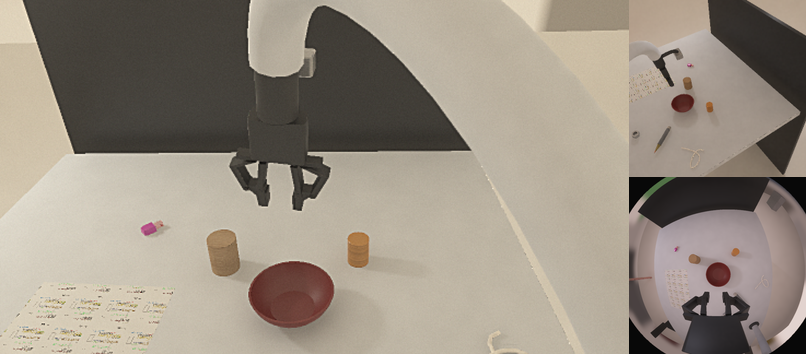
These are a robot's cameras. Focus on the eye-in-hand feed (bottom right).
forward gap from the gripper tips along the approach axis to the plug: 23 centimeters
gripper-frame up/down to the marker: 11 centimeters down
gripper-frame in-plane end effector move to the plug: 26 centimeters left, then 14 centimeters up
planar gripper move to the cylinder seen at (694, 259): 10 centimeters left, then 7 centimeters up
